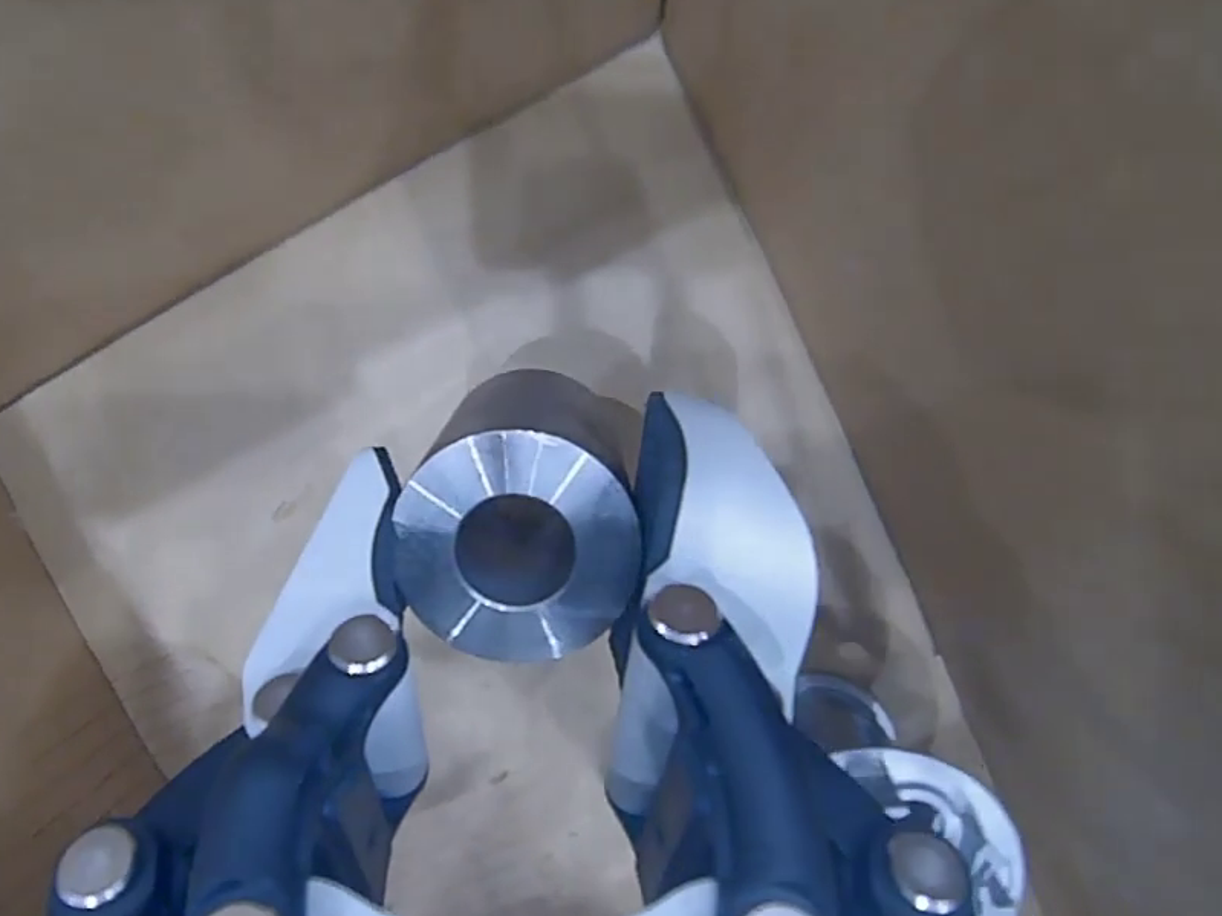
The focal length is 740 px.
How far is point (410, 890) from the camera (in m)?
0.211
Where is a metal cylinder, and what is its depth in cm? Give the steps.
Pixel: (516, 525)
Opposite edges: (394, 525), (633, 506)
Size in the image = sqrt((633 - 394)**2 + (525 - 506)**2) = 240 px
Actual size ~ 3.4 cm
Distance from the camera = focal length * actual size / size in the image = 740 * 3.4 / 240 = 10.5 cm
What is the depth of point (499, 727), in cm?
20.3
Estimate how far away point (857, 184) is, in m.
0.111
